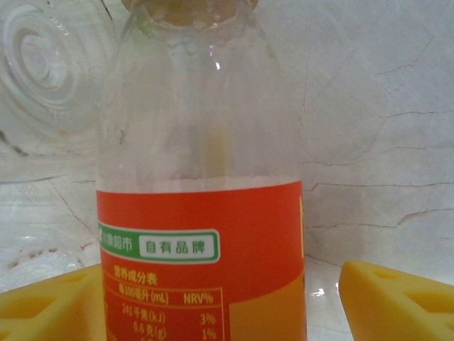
Across and up/down, how far is the orange-labelled bottle located at (202, 256) from where the TCP is pointing, in centimetres? Answer in JSON. Count right and up as positive.
Answer:
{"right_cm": -0.6, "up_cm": 3.3}
Need depth of the orange-labelled bottle located at (202, 256) from the camera. Use centimetres. Answer in JSON.
Answer:
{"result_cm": 5.5}
